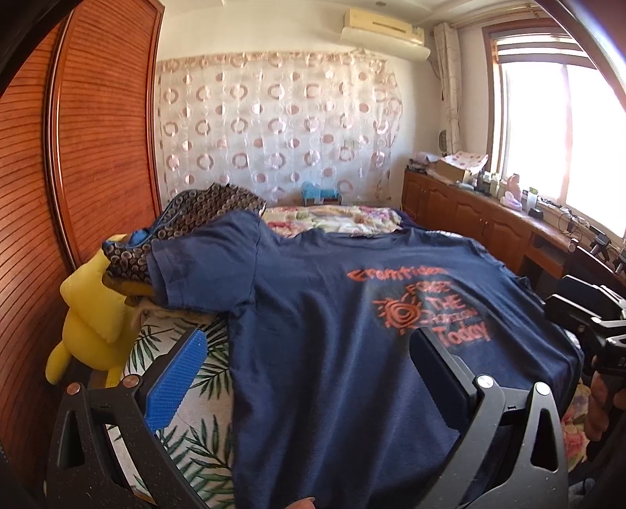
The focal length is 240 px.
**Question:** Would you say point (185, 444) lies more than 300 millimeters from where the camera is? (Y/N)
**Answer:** N

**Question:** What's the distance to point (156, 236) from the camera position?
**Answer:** about 341 millimeters

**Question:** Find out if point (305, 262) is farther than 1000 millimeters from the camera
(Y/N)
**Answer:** N

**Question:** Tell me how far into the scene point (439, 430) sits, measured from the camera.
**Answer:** about 147 millimeters

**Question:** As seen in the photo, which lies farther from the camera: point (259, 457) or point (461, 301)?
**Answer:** point (461, 301)

